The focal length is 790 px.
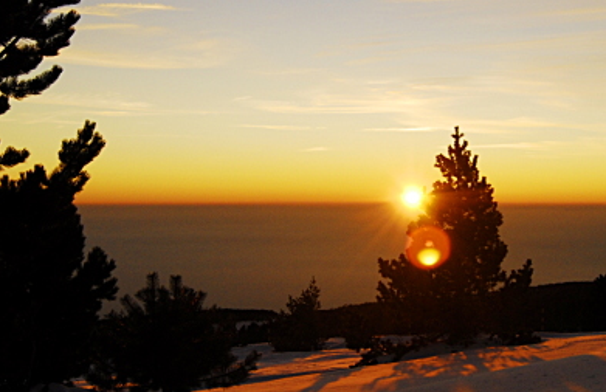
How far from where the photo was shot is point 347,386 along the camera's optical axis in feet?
59.3

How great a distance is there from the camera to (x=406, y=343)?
2734cm

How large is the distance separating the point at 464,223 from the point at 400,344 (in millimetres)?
4741

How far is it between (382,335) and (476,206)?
6.58m

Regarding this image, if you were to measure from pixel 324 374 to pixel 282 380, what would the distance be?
3.84 feet

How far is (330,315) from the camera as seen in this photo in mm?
55209

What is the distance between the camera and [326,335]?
149 ft

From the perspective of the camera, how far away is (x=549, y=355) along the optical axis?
19574mm

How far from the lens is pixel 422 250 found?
25.7 meters

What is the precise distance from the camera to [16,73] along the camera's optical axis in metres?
10.9

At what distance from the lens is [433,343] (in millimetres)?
25841

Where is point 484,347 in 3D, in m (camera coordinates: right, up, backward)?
(5.91, -4.96, -24.91)

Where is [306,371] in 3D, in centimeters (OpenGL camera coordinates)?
(18, -547, -2468)

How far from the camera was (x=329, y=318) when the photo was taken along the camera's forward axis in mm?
52837

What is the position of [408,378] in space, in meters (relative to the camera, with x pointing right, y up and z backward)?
(2.49, -4.29, -18.17)
